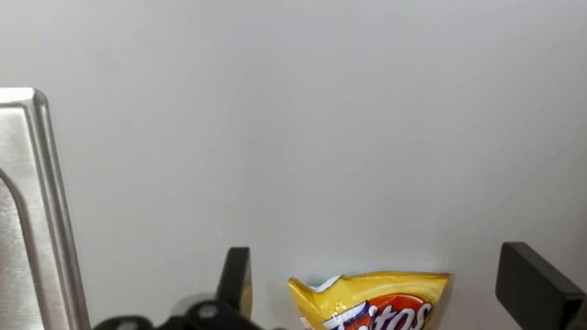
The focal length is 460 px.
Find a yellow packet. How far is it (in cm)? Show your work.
Location: (369, 312)
Endpoints: (304, 324), (435, 315)
Span in the image = √((435 − 304)² + (324 − 315)²) = 131 px
Actual span ≈ 9.8 cm
Depth = focal length × actual span ÷ span in the image = 460 × 9.8 ÷ 131 = 34.4 cm
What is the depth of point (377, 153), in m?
0.324
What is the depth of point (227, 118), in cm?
31.4
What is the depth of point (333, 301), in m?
0.338
